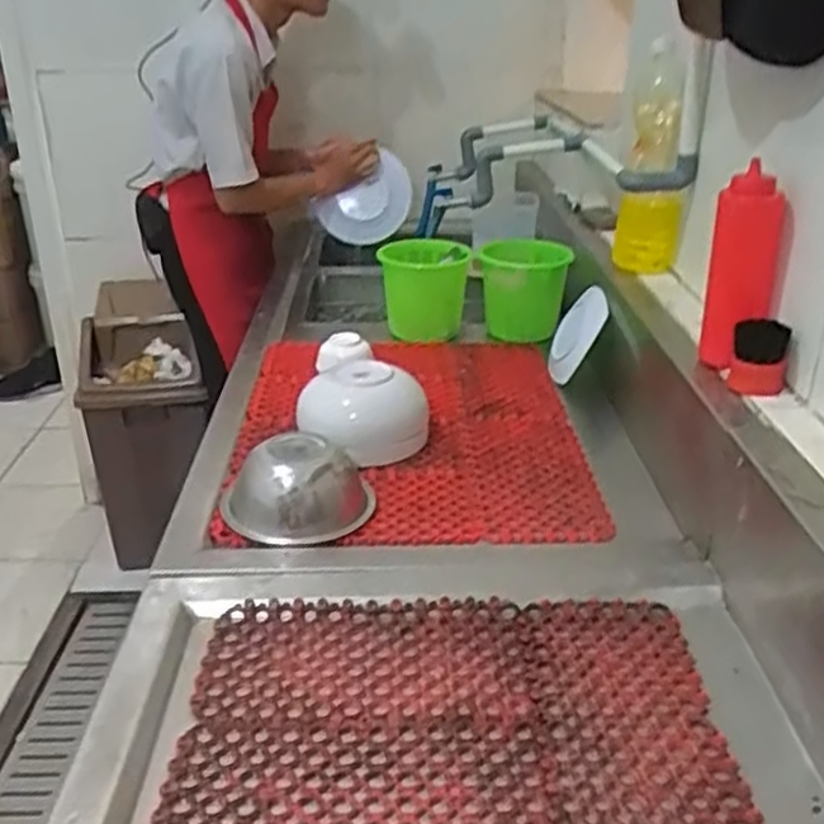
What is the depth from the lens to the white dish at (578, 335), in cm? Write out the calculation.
Opposite edges: (603, 290), (550, 377)
True size across the line of sight ≈ 15.6 cm
Apparent size = sqrt((603 - 550)^2 + (377 - 290)^2) = 102 px
Focal length ≈ 880 px
Distance from the camera = focal length * true size / apparent size = 880 * 15.6 / 102 = 134.6 cm
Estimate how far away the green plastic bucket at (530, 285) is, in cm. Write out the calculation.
Opposite edges: (524, 238), (524, 344)
True size across the line of sight ≈ 18.3 cm
Apparent size = 344 - 238 = 106 px
Distance from the camera = focal length * true size / apparent size = 880 * 18.3 / 106 = 151.9 cm
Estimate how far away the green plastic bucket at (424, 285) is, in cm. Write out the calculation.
Opposite edges: (424, 238), (424, 343)
True size across the line of sight ≈ 18.2 cm
Apparent size = 343 - 238 = 105 px
Distance from the camera = focal length * true size / apparent size = 880 * 18.2 / 105 = 152.5 cm
